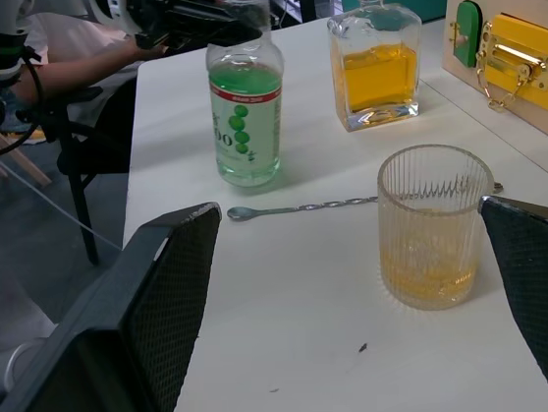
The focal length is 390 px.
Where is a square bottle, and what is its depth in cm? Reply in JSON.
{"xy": [379, 76], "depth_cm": 42.0}
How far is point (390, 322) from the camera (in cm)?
26.3
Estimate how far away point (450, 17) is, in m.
0.485
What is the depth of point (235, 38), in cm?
29.4
